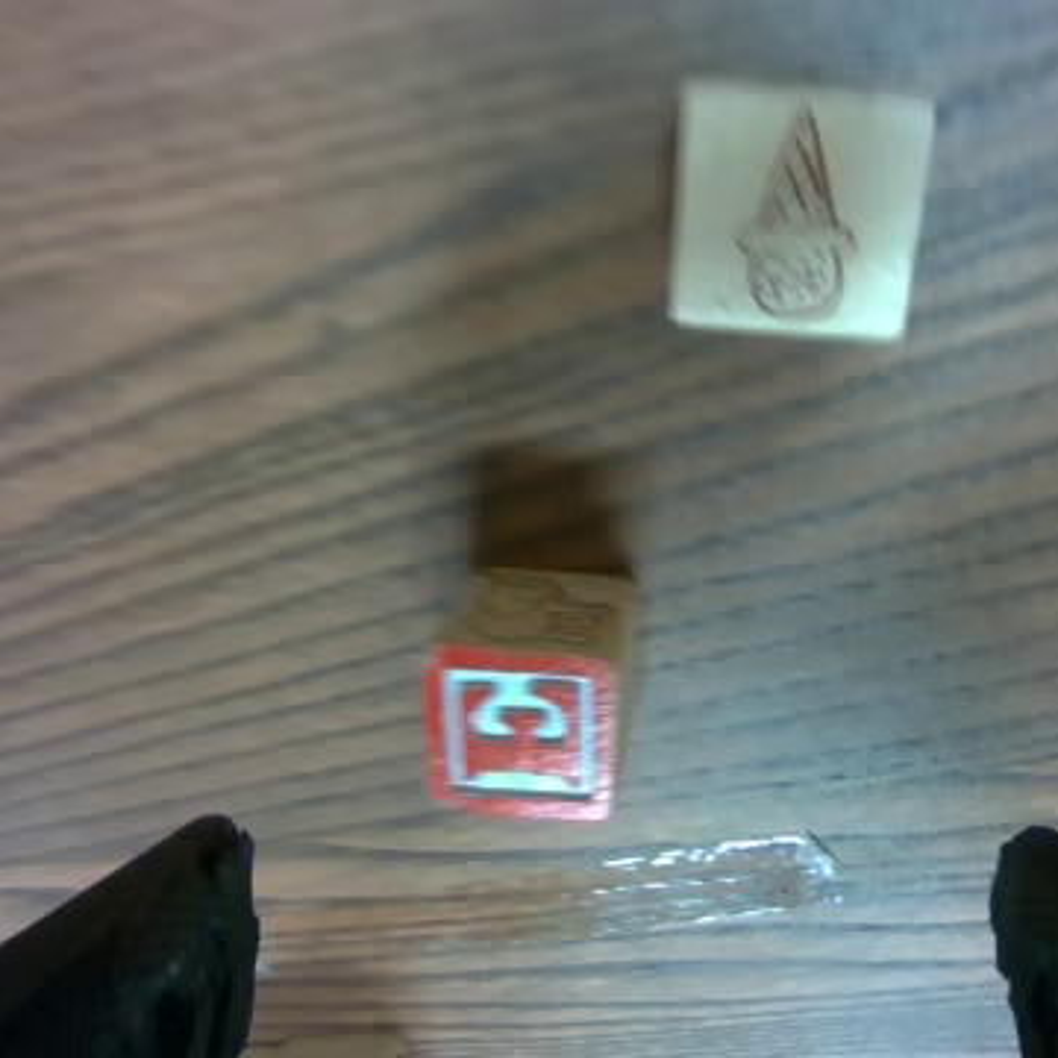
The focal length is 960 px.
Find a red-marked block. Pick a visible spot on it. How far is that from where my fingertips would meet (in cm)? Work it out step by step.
Where the fingertips would meet: pixel (645, 875), depth ≈ 9.5 cm
Red-marked block: pixel (527, 662), depth ≈ 14.4 cm
Forward = object depth - fingertip depth = 14.4 - 9.5 = 4.9 cm
Right of the fingertips ≈ -1.8 cm
Down from the fingertips ≈ -1.4 cm
Straight-line distance = sqrt(forward^2 + right^2 + down^2) = sqrt(4.9^2 + (-1.8)^2 + (-1.4)^2) = 5.4 cm
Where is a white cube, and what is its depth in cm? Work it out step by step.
Position in the image: (803, 177)
Edges: (677, 202), (920, 220)
Size in the image = sqrt((920 - 677)^2 + (220 - 202)^2) = 244 px
Real size ≈ 3.0 cm
Distance = focal length * real size / size in the image = 960 * 3.0 / 244 = 11.8 cm
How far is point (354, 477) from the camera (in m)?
0.17
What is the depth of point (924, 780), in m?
0.18
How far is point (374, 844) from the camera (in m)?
0.20
